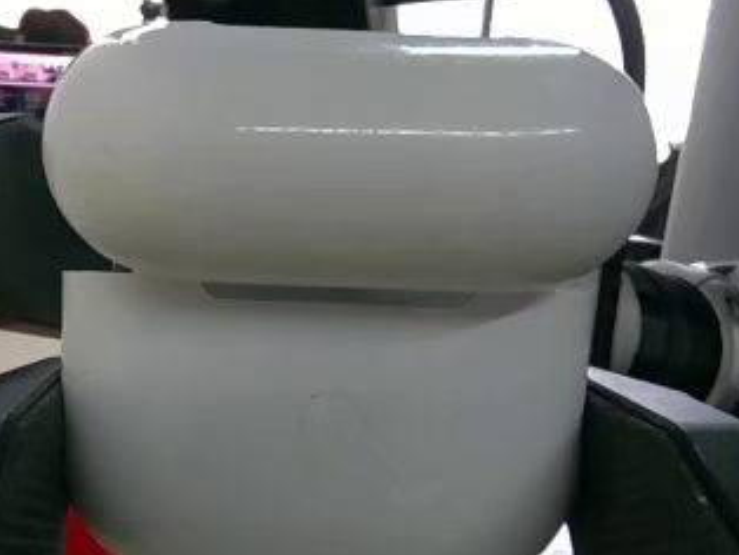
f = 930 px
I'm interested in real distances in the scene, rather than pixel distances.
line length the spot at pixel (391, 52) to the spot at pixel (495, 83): 0.01 meters.
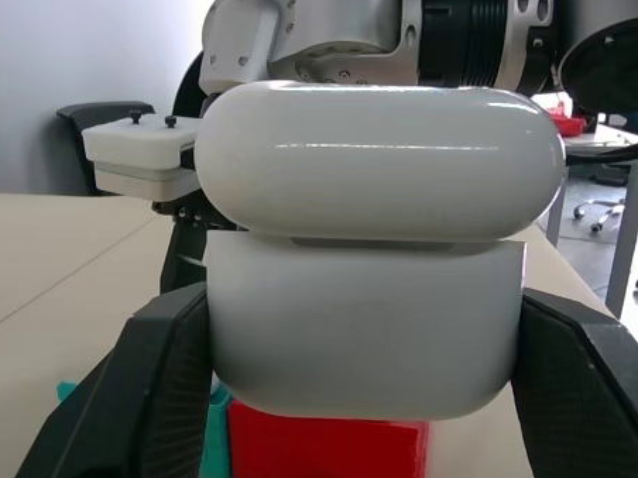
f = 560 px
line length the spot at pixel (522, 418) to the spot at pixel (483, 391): 0.01 meters.
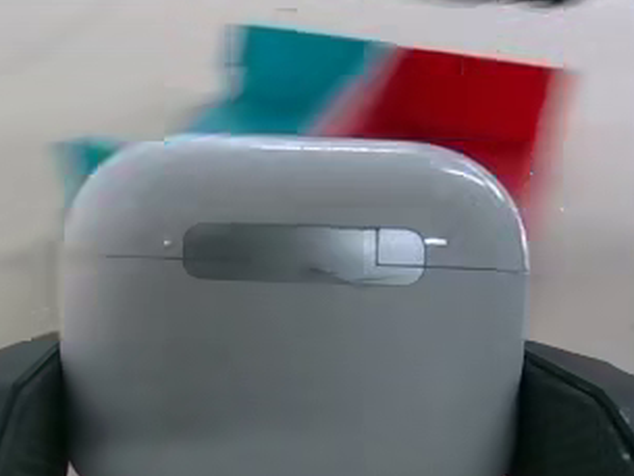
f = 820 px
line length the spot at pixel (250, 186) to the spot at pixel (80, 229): 0.02 meters.
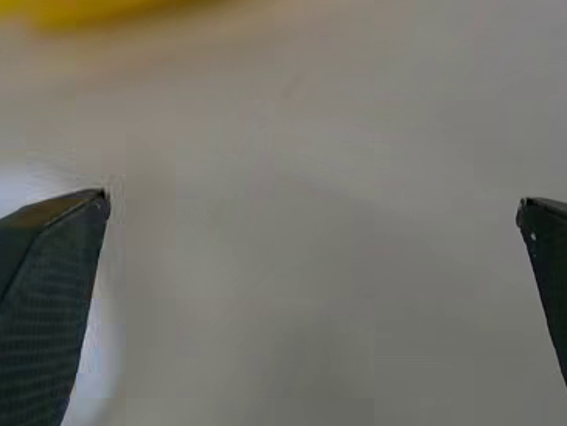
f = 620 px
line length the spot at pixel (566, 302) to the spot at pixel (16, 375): 0.07 meters.
